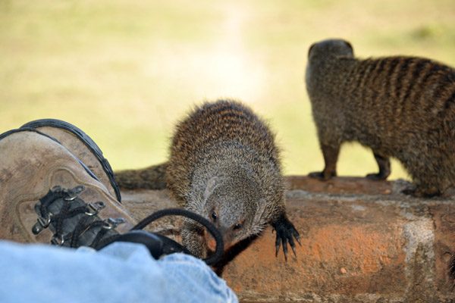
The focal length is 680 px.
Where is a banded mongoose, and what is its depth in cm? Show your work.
Position in the image: (225, 176)
Edges: (189, 114), (286, 257)
Size in pixels = sqrt((286 - 189)^2 + (257 - 114)^2) = 173 px
True size: about 20.0 cm
Distance from the camera = focal length * true size / size in pixels = 680 * 20.0 / 173 = 78.6 cm
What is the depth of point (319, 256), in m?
0.747
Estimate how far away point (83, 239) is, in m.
0.626
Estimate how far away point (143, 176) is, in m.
0.940
